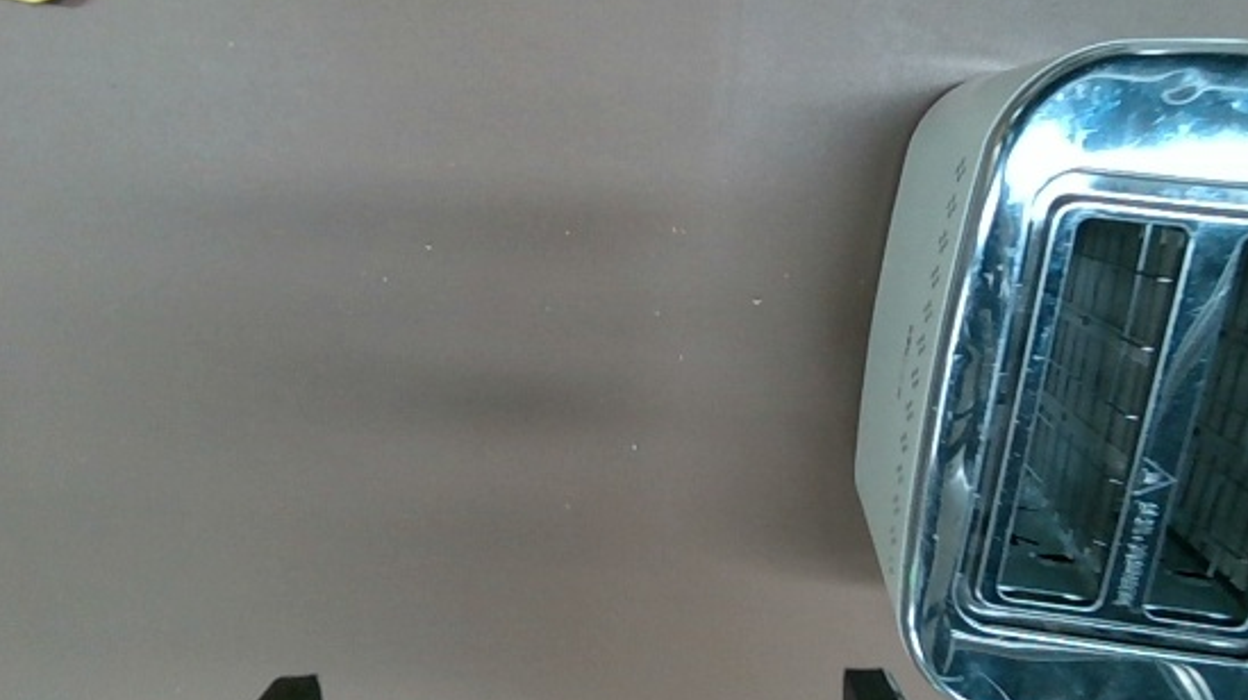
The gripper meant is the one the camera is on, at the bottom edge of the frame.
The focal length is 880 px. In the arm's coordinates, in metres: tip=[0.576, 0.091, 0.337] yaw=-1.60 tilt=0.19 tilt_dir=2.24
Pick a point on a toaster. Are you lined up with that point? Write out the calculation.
Toaster: pixel (1108, 464)
Where the gripper would land: (703, 333)
Error right in the picture ~ 0.156 m
Error up in the picture ~ -0.012 m
Picture right, in the arm's axes = (cos(yaw), sin(yaw)) = (cos(-1.60), sin(-1.60)) = (-0.029, -1.000)
Picture up, in the arm's axes = (-sin(yaw), cos(yaw)) = (1.000, -0.029)
Move = error right * picture right + error up * picture up = 0.156 * (-0.029, -1.000) + (-0.012) * (1.000, -0.029) = (-0.017, -0.156) m
New position = tip + move = (0.576, 0.091) + (-0.017, -0.156) = (0.559, -0.065) m
Distance to move = sqrt((-0.017)**2 + (-0.156)**2) = 0.157 m
Lined up (within 0.02 m)? 0.157 >= 0.02, so no
